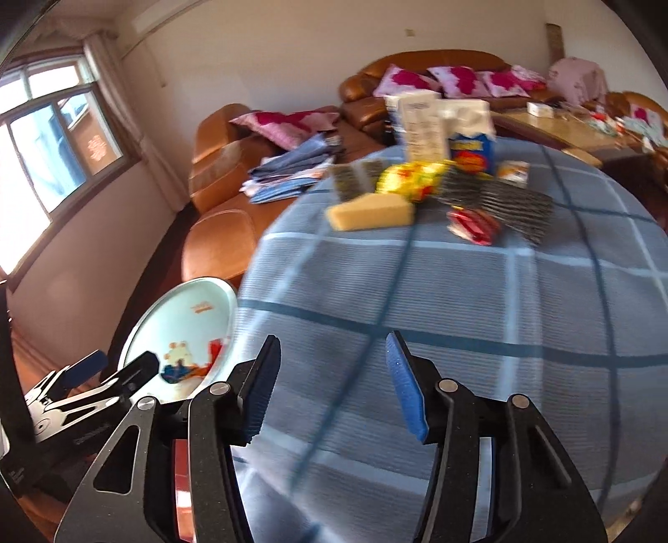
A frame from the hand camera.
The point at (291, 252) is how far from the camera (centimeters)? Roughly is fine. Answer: 29 centimeters
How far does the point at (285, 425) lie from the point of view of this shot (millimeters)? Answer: 151 millimeters
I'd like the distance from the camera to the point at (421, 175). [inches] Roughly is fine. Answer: 10 inches
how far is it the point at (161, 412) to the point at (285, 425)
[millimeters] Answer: 107 millimeters
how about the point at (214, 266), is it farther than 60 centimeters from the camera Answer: Yes
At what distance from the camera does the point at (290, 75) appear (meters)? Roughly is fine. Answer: 1.94 meters
